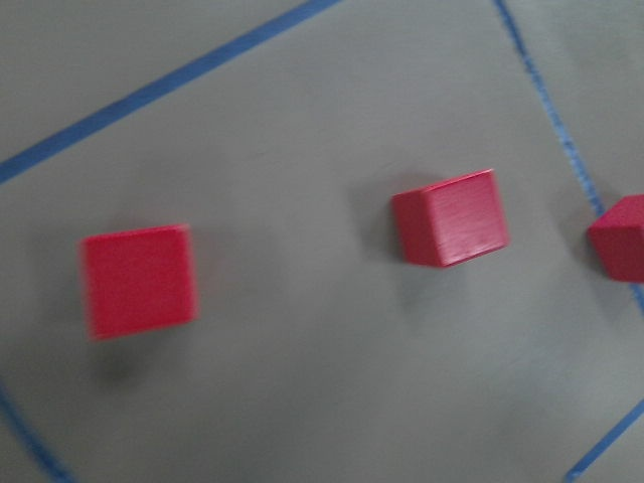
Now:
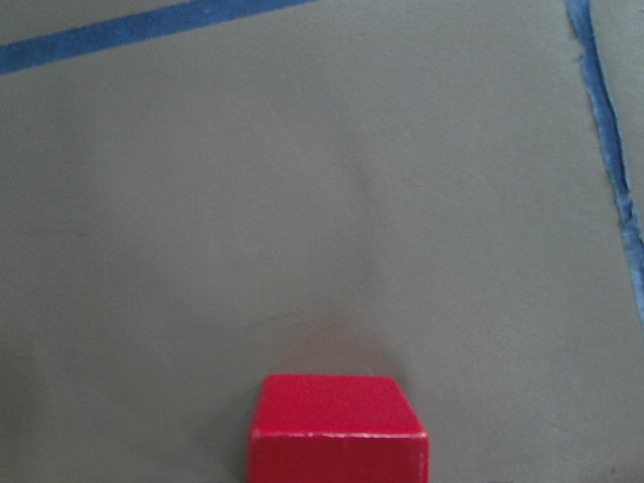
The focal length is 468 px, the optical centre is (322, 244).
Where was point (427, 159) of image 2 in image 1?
[445, 69]
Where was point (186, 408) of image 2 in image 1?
[373, 231]
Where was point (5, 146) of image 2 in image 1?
[237, 120]
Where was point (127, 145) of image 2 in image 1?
[300, 101]
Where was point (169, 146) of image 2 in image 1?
[322, 96]
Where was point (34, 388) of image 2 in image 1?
[295, 247]
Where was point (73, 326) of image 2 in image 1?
[305, 207]
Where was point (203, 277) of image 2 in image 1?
[360, 160]
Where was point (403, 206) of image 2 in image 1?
[442, 96]
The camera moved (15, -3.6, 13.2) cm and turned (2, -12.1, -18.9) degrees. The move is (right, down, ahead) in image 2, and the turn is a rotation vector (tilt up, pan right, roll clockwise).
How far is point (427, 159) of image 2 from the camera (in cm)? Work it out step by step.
Match in image 1: (445, 69)
Lens distortion: small
Corrected for the turn = (445, 69) rotated by (-2, 12.1, 18.9) degrees = (609, 142)
Disparity in x = 609 − 427 = 182 px
Pixels from centre = 609 − 322 = 287 px
Depth = (focal length × move right − pixels from centre × move ahead) ÷ disparity = (468 × 15 − 287 × 13.2) ÷ 182 = (7020 − 3788.4) ÷ 182 = 3231.6 ÷ 182 = 17.8 cm
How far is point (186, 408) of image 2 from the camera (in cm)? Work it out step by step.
Match in image 1: (373, 231)
Lens distortion: small
Corrected for the turn = (373, 231) rotated by (-2, 12.1, 18.9) degrees = (474, 282)
Disparity in x = 474 − 186 = 288 px
Pixels from centre = 474 − 322 = 152 px
Depth = (focal length × move right − pixels from centre × move ahead) ÷ disparity = (468 × 15 − 152 × 13.2) ÷ 288 = (7020 − 2006.4) ÷ 288 = 5013.6 ÷ 288 = 17.4 cm
